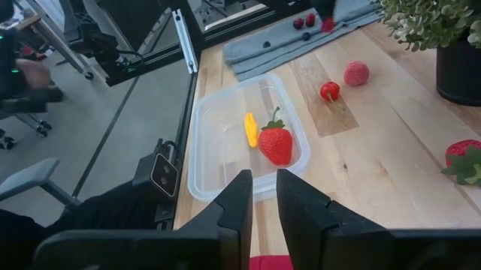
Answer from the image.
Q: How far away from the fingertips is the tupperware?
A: Roughly 21.7 cm
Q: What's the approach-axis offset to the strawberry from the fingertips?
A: Roughly 7.9 cm
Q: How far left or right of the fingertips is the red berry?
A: 10.5 cm to the right
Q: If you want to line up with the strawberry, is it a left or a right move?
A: Right
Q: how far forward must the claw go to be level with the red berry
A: Roughly 22.4 cm
